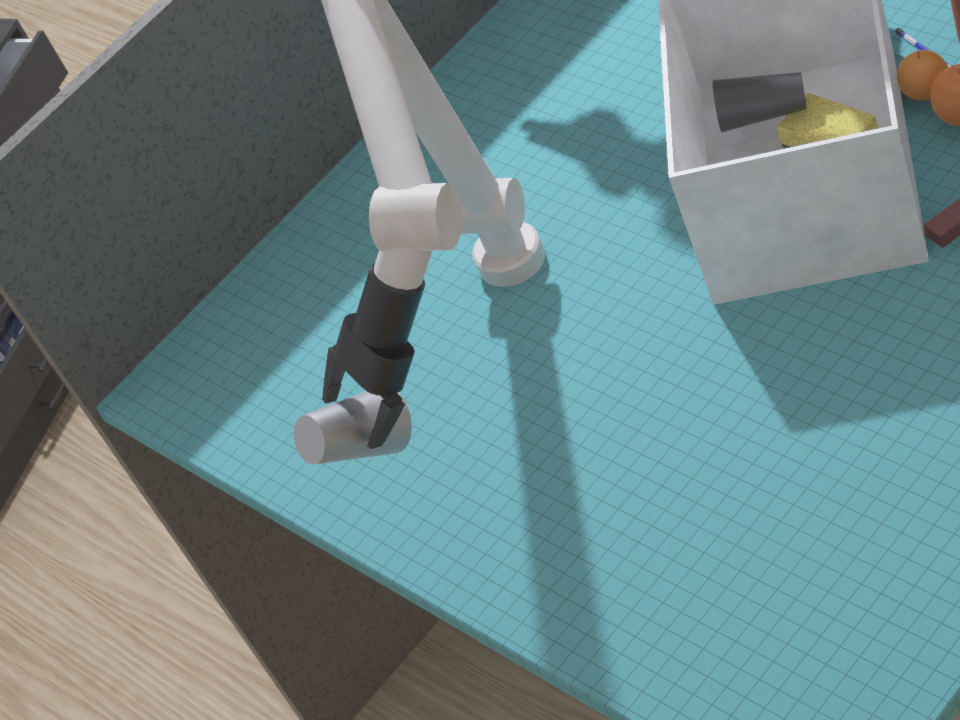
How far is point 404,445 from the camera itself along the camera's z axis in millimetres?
2326

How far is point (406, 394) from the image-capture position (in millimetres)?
2652

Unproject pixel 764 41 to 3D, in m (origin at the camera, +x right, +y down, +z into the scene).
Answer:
(0.366, -0.410, 2.765)

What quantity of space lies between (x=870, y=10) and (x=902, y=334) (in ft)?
1.595

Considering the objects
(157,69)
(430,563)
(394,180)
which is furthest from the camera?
(157,69)

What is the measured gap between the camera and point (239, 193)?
286.5 cm

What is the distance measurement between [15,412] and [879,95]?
1.866m

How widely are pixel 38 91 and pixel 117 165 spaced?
1.288 m

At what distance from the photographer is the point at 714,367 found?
8.286 feet

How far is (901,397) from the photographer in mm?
2411

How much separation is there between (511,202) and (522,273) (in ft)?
0.338

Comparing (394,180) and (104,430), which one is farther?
(104,430)

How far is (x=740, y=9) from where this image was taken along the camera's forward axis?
8.947 feet

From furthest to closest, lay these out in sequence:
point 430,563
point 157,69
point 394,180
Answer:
1. point 157,69
2. point 430,563
3. point 394,180

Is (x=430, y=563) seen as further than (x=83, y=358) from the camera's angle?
No

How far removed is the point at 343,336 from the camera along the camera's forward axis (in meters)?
2.245

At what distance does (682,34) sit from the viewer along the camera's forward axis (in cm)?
275.9

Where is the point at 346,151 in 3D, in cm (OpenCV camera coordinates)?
(-18.5, -29.0, 298.6)

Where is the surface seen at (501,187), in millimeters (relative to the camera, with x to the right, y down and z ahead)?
(26, -212, 2635)

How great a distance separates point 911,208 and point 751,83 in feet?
1.043

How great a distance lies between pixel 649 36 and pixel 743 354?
61.6 cm

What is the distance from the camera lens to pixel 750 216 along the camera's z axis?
2479 millimetres
